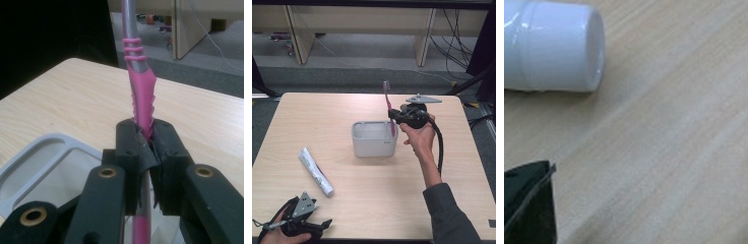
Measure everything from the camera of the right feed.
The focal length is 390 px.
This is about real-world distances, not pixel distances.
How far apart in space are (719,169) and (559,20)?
0.216 feet

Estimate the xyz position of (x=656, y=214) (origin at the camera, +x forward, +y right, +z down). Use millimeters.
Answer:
(114, 9, 27)

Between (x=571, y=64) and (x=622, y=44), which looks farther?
(x=622, y=44)

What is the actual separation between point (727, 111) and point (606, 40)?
53 millimetres

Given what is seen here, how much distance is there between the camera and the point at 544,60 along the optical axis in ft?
0.40

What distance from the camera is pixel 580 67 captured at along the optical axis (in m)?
0.12

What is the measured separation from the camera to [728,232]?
0.11 meters

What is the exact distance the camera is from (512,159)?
0.423 ft

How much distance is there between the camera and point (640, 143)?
12.6cm

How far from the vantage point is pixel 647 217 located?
0.373ft

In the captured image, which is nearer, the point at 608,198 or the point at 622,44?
the point at 608,198

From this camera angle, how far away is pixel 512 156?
0.425 feet

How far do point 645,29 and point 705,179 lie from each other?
0.209 feet

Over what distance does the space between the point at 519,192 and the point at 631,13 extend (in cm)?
9.7

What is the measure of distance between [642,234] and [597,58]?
0.06 m

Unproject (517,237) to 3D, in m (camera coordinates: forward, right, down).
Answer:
(0.073, -0.020, 0.022)

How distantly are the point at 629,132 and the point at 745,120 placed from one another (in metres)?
0.04

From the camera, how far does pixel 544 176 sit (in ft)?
0.29

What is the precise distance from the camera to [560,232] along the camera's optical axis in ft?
0.38

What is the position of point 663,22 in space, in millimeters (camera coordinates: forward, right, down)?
(151, 15, -37)
